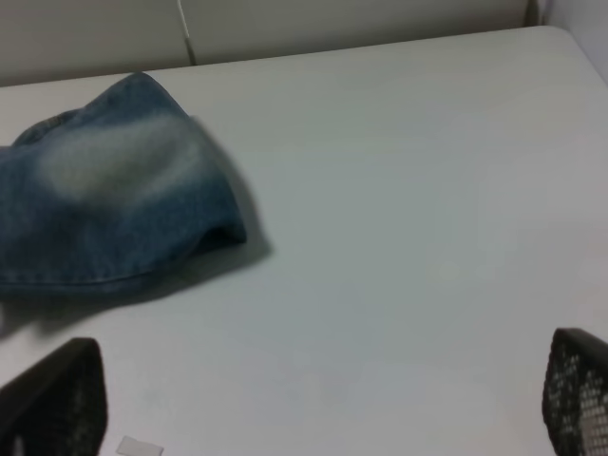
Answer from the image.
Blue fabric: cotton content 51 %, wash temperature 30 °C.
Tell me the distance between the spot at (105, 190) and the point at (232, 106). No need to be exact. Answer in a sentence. Going straight from the spot at (105, 190) to the point at (232, 106) covers 19 cm.
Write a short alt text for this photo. A piece of dark blue fabric lies on the left side of a white table, with dark gripper tips at the lower corners.
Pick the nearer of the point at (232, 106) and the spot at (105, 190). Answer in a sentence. Of the point at (232, 106) and the spot at (105, 190), nearest the camera position is the spot at (105, 190).
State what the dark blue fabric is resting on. The dark blue fabric is on a white table.
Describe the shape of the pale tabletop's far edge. Straight
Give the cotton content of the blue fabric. 51 %
